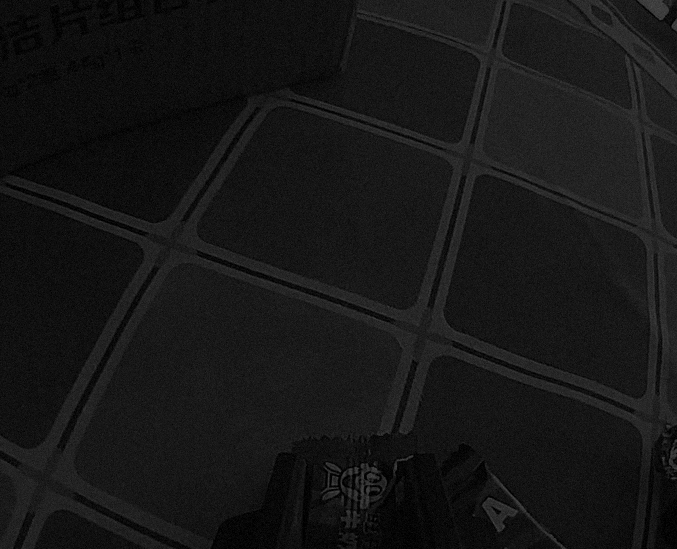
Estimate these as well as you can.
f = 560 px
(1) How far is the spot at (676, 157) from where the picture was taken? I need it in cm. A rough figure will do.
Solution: 22
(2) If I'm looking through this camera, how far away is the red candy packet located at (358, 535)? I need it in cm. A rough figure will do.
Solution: 10
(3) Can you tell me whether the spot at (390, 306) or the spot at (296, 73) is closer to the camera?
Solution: spot at (390, 306)
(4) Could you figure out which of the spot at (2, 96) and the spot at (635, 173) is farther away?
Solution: spot at (635, 173)
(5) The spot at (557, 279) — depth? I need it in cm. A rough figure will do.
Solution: 17
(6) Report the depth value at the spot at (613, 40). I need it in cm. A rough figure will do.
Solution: 27
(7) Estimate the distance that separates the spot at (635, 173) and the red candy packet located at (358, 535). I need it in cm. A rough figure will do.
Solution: 18
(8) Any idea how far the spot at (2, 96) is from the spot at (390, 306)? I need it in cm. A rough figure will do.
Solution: 13
